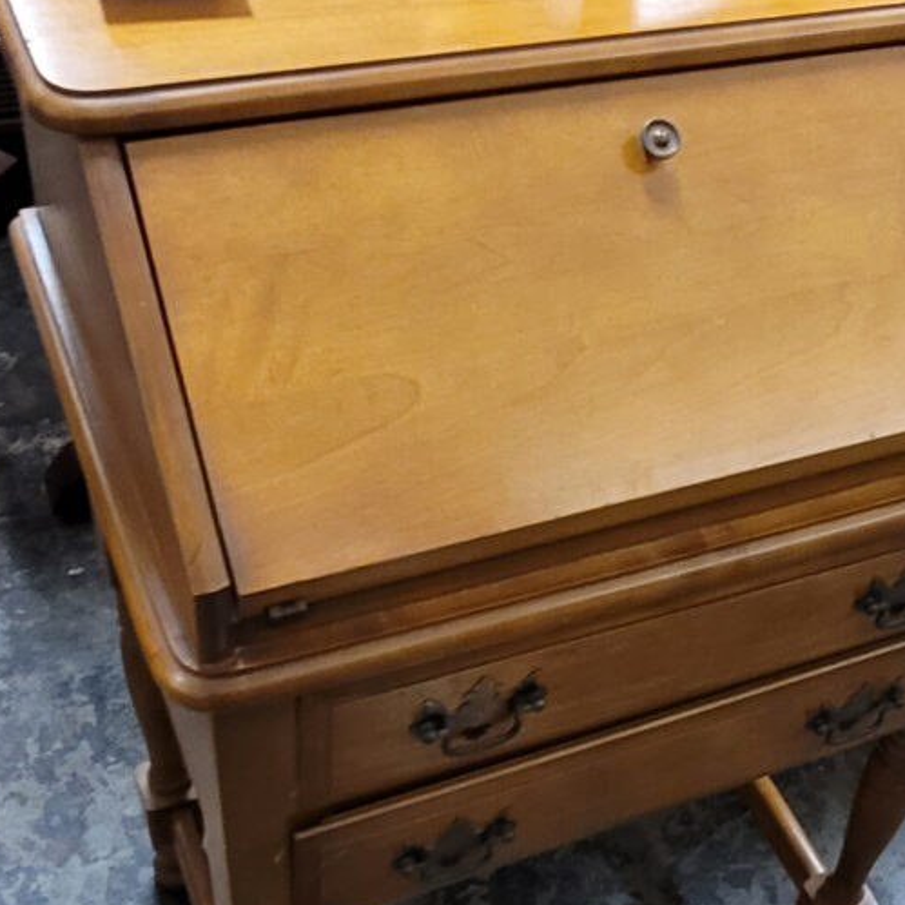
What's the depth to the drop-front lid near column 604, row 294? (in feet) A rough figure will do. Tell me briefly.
The depth is 4 feet.

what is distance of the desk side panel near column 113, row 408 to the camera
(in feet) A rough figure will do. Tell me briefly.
Depth: 4 feet.

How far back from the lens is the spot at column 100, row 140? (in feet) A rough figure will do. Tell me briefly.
Approximately 4 feet.

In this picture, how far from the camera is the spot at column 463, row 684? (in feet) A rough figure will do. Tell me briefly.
4 feet or so.

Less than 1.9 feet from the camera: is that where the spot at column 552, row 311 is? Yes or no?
no

